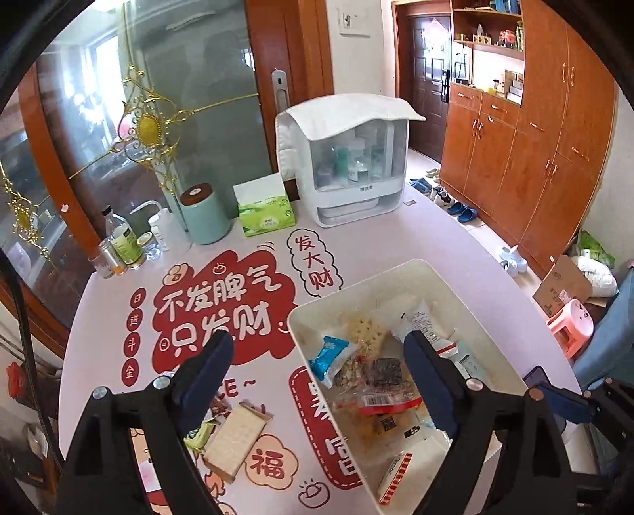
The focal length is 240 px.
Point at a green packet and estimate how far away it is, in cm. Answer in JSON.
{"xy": [265, 210], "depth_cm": 56.2}
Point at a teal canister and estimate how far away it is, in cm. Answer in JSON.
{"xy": [208, 222], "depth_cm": 54.9}
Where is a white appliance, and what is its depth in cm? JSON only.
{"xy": [342, 147], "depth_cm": 46.3}
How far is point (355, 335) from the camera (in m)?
0.36
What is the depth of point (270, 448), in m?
0.27
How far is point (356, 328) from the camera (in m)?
0.37
